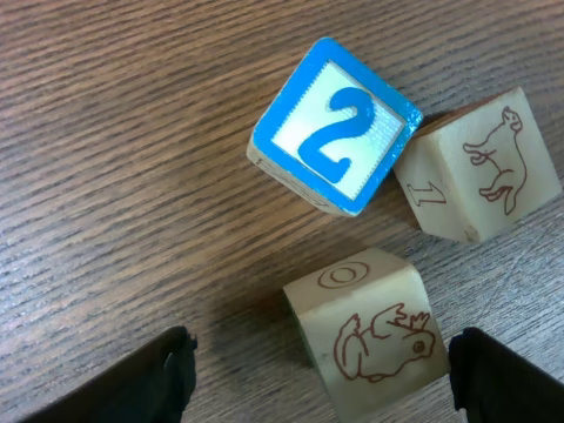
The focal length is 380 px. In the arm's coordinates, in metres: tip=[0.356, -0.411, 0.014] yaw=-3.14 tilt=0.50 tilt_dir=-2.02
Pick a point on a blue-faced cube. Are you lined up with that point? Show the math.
Blue-faced cube: at (337, 123)
Going straight down, the gripper lands at: (325, 347)
Offset right in the picture ≈ 0.000 m
Offset up in the picture ≈ 0.053 m
Picture right, in the arm's axes = (cos(yaw), sin(yaw)) = (cos(-3.14), sin(-3.14)) = (-1.000, -0.002)
Picture up, in the arm's axes = (-sin(yaw), cos(yaw)) = (0.002, -1.000)
Move = offset right * picture right + offset up * picture up = 0.000 * (-1.000, -0.002) + 0.053 * (0.002, -1.000) = (0.000, -0.053) m
Goal = tip + move = (0.356, -0.411) + (0.000, -0.053) = (0.356, -0.464) m
Distance to move = sqrt(0.000^2 + (-0.053)^2) = 0.053 m
Lined up (within 0.02 m)? 0.053 >= 0.02, so no
